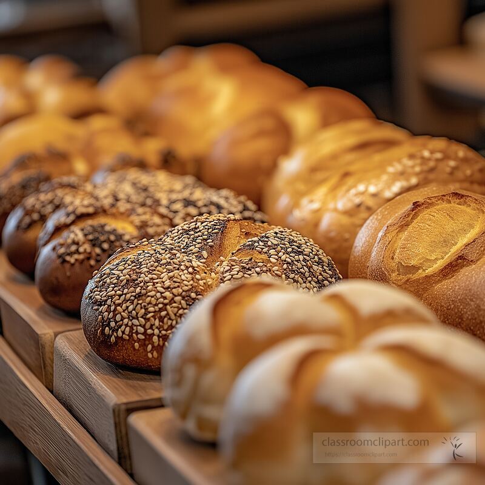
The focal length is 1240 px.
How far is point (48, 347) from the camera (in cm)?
69.9
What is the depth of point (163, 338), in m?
0.62
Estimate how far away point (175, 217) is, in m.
0.75
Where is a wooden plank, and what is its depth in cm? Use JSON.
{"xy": [101, 393], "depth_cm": 61.5}
